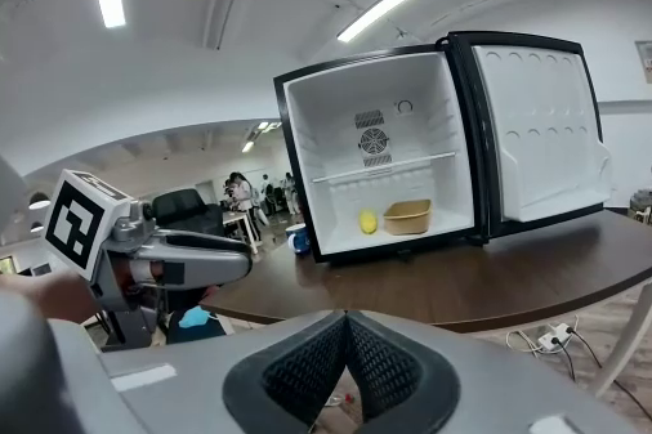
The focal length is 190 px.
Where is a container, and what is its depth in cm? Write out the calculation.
Position in the image: (409, 217)
Edge pixels: (384, 217), (429, 217)
Span in the image = 429 - 384 = 45 px
Physical span ≈ 10.6 cm
Distance from the camera = focal length · physical span / span in the image = 190 · 10.6 / 45 = 44.8 cm
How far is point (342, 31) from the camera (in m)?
2.037
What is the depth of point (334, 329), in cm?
9.4
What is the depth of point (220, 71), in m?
2.323
